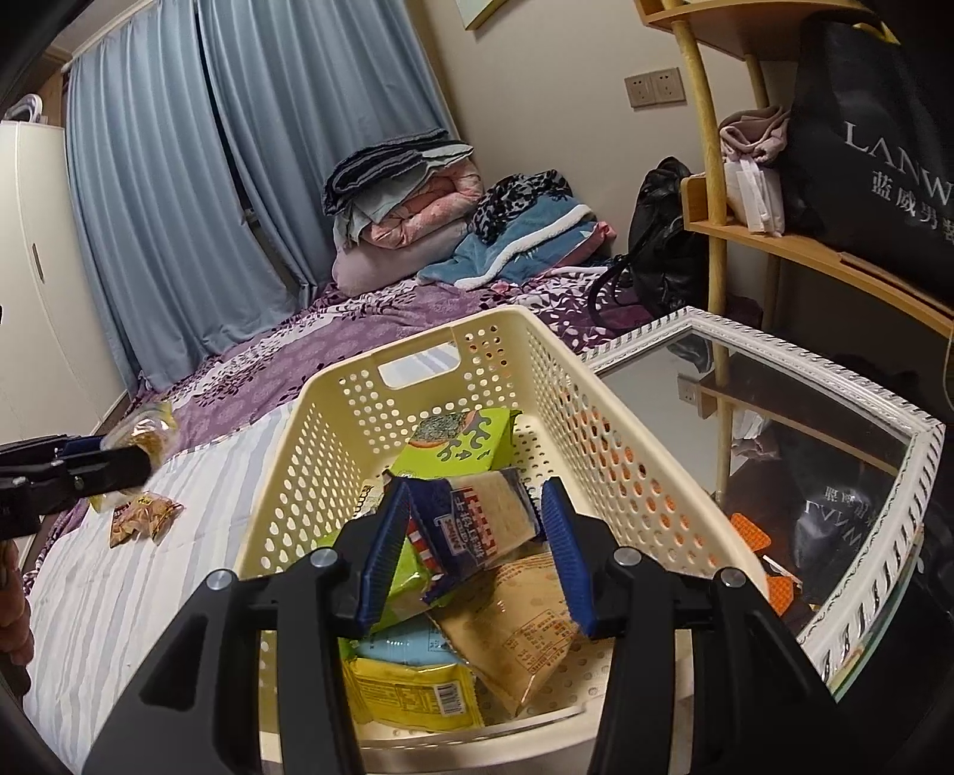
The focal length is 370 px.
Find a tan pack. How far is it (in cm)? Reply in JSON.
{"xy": [525, 620], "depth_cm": 13.0}
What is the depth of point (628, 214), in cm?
86.4
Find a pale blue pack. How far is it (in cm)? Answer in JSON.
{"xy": [404, 646], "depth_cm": 14.4}
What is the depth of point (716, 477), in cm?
23.2
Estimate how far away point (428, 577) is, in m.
0.14
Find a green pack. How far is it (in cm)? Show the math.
Position in the image: (460, 440)
Opposite edges: (402, 450), (513, 438)
Size in pixels = √((513 - 402)² + (450 - 438)²) = 112 px
True size ≈ 8.7 cm
Distance = focal length · true size / size in pixels = 370 · 8.7 / 112 = 28.7 cm
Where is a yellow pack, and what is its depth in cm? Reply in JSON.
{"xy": [411, 691], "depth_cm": 12.3}
